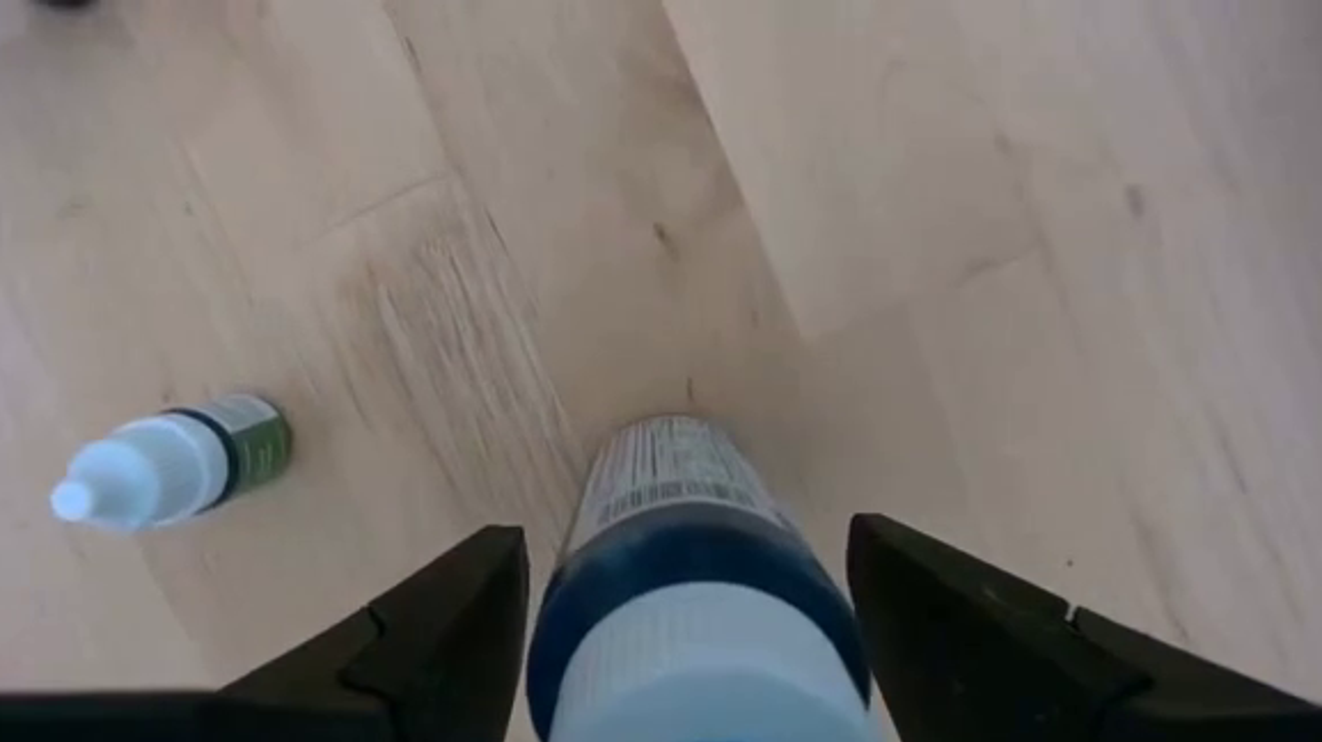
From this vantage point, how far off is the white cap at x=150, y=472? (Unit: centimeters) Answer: 11 centimetres.
